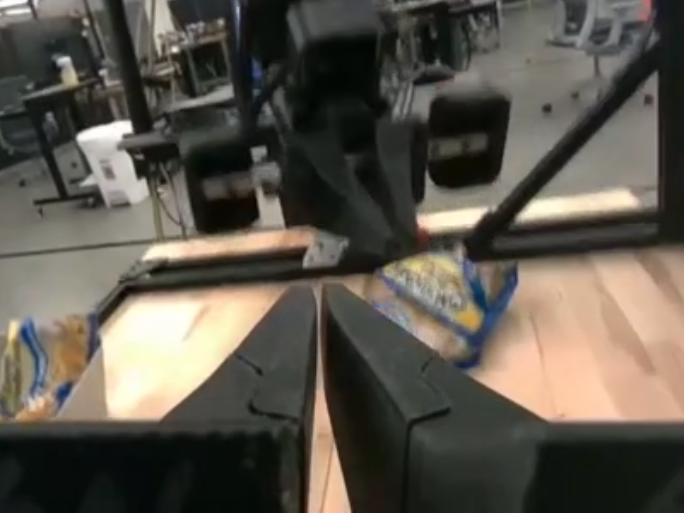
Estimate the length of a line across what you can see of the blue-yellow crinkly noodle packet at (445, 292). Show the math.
True size ≈ 12.1 cm
Edges: (390, 263), (497, 320)
Size in pixels = sqrt((497 - 390)^2 + (320 - 263)^2) = 121 px
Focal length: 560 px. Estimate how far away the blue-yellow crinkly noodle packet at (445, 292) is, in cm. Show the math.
Distance from the camera = focal length * true size / size in pixels = 560 * 12.1 / 121 = 56.0 cm
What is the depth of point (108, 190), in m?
4.203
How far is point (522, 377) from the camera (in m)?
0.491
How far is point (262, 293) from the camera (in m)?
0.749
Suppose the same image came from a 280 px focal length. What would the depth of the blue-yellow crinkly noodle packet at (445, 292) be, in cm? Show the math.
Distance from the camera = focal length * true size / size in pixels = 280 * 12.1 / 121 = 28.0 cm
